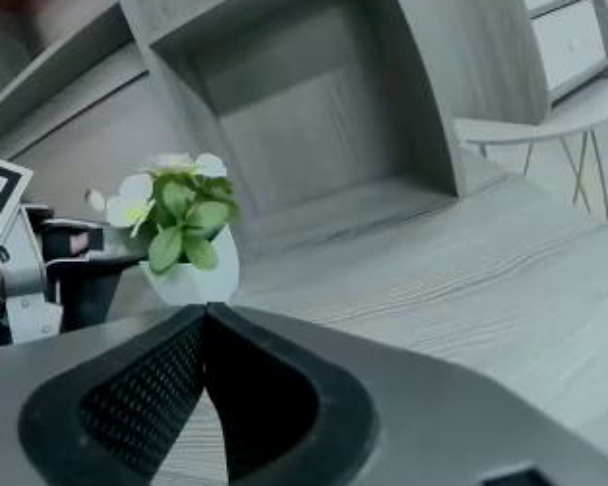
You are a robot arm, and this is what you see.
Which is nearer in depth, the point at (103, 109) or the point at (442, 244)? The point at (442, 244).
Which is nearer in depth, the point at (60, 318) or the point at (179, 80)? The point at (60, 318).
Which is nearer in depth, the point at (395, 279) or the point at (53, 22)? The point at (395, 279).
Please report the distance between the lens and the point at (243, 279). ~311 mm.
